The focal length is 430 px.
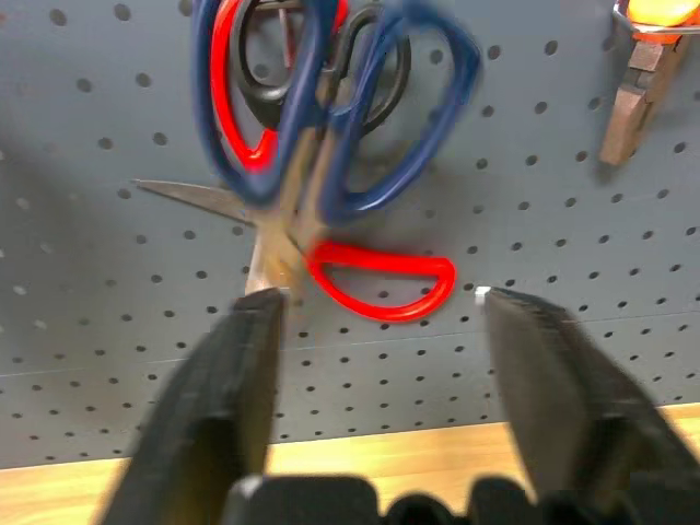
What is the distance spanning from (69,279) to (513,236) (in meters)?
0.24

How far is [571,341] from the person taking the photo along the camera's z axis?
7.7 centimetres

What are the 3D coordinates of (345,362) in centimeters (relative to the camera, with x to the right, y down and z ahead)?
(-0.3, 6.3, 27.7)

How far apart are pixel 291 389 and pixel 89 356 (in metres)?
0.13

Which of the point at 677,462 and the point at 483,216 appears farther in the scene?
the point at 483,216

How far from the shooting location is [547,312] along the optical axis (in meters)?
0.09

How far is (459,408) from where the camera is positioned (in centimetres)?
30.9

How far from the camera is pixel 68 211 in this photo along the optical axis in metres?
0.21

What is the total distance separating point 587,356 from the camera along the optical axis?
0.243ft

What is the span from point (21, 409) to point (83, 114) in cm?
22.5

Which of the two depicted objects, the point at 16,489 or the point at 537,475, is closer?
the point at 537,475

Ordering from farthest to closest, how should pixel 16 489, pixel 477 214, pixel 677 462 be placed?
pixel 16 489
pixel 477 214
pixel 677 462

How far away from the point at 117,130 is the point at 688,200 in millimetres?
285

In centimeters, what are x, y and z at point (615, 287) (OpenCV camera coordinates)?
(15.8, 1.4, 25.4)

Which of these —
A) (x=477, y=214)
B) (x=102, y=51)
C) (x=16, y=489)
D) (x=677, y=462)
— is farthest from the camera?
(x=16, y=489)

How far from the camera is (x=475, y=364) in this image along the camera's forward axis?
28.4 cm

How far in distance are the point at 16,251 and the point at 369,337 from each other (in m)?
0.20

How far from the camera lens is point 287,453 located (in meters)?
0.31

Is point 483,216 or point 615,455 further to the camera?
point 483,216

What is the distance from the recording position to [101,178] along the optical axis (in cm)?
20.0

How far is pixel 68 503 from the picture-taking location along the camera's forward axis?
0.29m

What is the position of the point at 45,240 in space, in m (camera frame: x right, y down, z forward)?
(-0.156, -0.013, 0.217)
